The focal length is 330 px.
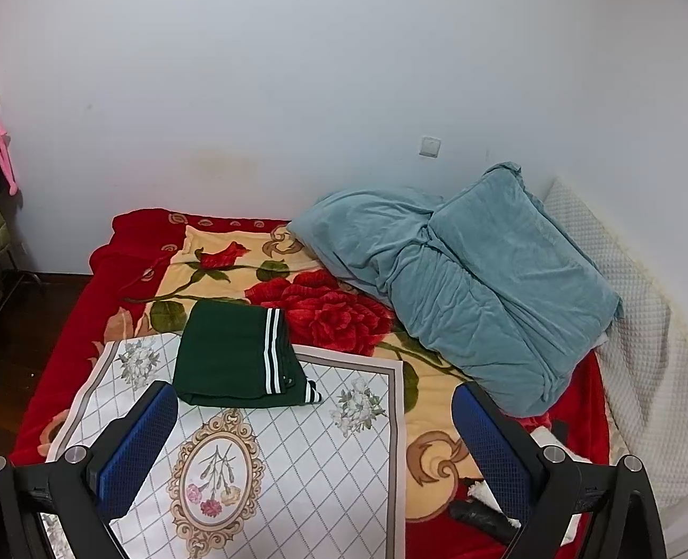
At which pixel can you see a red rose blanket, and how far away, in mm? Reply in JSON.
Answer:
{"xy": [317, 311], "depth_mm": 949}

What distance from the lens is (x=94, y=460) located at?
0.056 meters

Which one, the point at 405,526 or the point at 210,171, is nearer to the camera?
the point at 405,526

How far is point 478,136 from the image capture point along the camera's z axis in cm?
112.5

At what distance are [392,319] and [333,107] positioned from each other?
732 millimetres

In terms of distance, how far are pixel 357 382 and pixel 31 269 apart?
1913mm

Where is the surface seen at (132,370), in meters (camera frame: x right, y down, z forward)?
(-0.528, 0.230, 0.680)

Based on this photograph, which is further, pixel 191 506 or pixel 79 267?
pixel 79 267

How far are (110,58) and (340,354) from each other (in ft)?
4.199

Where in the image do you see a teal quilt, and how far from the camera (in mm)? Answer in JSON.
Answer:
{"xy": [466, 278], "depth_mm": 886}

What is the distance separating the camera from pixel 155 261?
985 mm

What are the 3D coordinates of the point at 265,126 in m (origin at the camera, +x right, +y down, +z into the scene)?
(-0.265, -0.537, 1.043)

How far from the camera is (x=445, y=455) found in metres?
0.666

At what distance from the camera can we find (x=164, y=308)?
852 mm

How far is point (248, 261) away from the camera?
1076 mm

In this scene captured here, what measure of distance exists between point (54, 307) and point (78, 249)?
1.101ft

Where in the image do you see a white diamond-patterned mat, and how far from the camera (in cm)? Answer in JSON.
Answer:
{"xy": [295, 465], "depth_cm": 60.2}

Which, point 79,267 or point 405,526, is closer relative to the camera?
point 405,526

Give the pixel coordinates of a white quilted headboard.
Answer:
[657, 353]

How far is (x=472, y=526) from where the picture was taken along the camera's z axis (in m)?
0.511

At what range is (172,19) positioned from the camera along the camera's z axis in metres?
0.717
